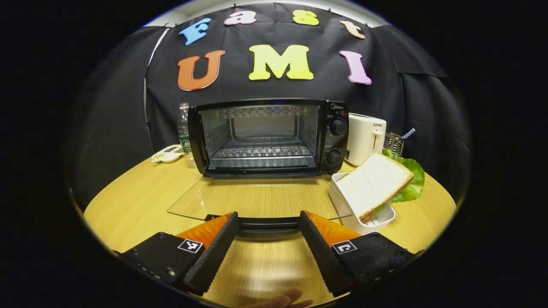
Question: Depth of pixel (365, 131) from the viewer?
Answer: 0.278m

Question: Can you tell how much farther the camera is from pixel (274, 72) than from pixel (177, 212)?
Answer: 0.372m

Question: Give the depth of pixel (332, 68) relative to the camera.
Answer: 0.521m

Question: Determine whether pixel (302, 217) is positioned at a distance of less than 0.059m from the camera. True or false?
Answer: false

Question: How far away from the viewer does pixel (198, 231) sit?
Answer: 0.089m

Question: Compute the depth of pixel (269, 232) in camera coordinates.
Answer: 0.137m

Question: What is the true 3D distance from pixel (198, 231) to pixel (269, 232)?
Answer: 0.081m

